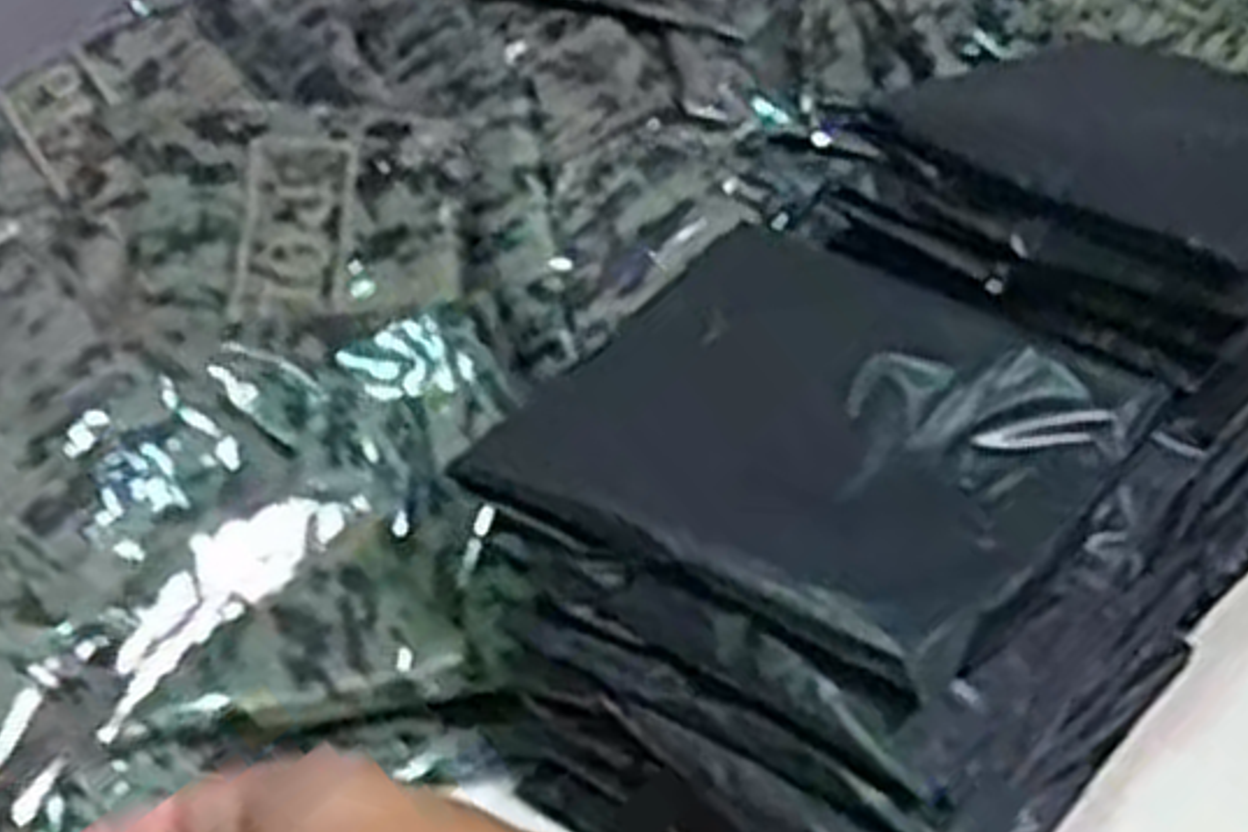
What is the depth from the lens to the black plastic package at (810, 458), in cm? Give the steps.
Edge pixels: (456, 477), (1159, 395)
True size across the view: about 18.0 cm
Apparent size = sqrt((1159 - 456)^2 + (477 - 395)^2) = 708 px
Focal length: about 1810 px
Depth = focal length * true size / apparent size = 1810 * 18.0 / 708 = 46.0 cm
